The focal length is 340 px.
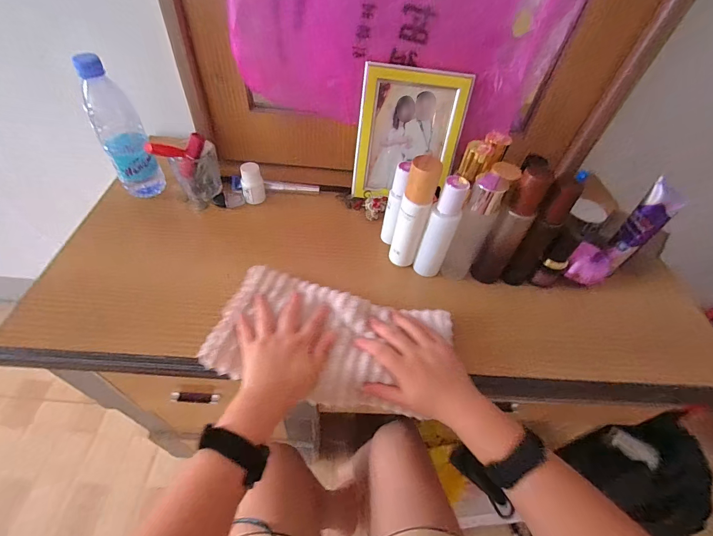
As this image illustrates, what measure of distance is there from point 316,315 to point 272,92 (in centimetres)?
33.7

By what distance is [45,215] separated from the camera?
50.53 inches

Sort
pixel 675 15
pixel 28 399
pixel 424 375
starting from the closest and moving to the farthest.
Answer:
pixel 424 375 < pixel 675 15 < pixel 28 399

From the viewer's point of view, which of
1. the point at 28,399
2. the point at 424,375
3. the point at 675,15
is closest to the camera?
the point at 424,375

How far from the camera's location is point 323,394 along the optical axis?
1.332ft

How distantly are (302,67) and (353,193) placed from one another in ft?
0.703

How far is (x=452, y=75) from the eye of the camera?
0.536 m

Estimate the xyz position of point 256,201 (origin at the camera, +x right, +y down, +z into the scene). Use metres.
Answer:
(-0.179, -0.118, 0.609)

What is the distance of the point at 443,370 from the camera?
0.399 m

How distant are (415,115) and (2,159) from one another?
4.811 feet

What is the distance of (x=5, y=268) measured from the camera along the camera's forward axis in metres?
1.226

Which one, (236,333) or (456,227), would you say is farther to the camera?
(456,227)

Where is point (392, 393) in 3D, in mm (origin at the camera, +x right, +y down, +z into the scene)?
(42, 151, 410)

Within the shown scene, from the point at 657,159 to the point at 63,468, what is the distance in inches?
64.71

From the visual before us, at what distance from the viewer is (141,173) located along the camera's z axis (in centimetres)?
55.8

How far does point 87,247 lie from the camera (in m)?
0.510

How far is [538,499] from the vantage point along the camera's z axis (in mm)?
329

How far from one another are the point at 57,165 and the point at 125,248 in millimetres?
1139

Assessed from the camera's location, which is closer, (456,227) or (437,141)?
(456,227)

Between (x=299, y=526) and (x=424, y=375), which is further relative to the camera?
(x=299, y=526)

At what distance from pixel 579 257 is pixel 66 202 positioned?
5.565 ft

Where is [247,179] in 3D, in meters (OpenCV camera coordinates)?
(-0.186, -0.151, 0.583)

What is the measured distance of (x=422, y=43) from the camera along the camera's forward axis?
0.517 meters
